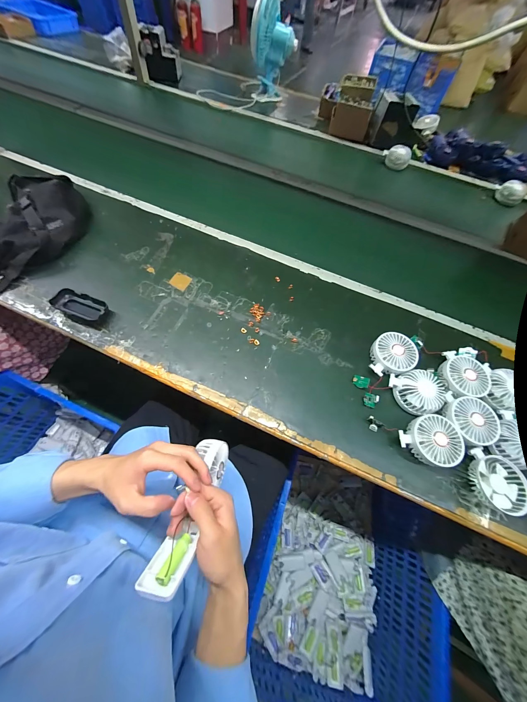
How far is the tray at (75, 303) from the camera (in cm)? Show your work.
Edges: (53, 296), (106, 314)
Actual span ≈ 12.2 cm
Apparent span = √((106 − 53)² + (314 − 296)²) = 56 px
Focal length ≈ 240 px
Depth = focal length × actual span ÷ apparent span = 240 × 12.2 ÷ 56 = 52.3 cm
